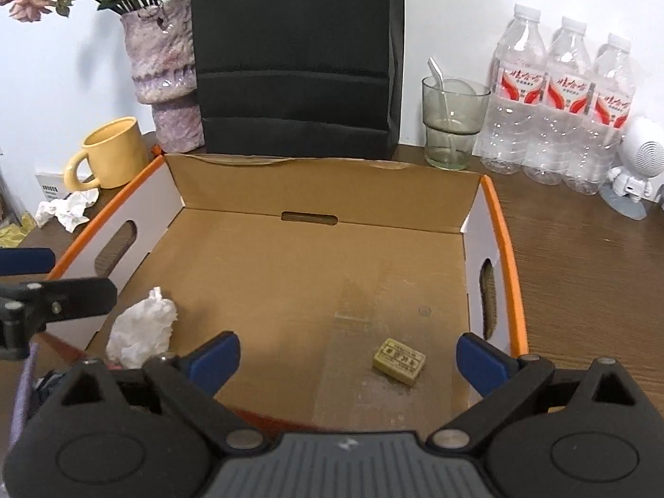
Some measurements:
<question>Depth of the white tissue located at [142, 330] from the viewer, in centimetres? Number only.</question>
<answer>22.0</answer>
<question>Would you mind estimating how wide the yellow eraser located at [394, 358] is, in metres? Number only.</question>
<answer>0.032</answer>
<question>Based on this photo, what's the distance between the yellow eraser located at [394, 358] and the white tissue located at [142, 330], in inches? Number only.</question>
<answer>7.2</answer>
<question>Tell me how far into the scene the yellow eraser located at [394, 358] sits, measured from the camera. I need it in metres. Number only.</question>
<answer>0.226</answer>
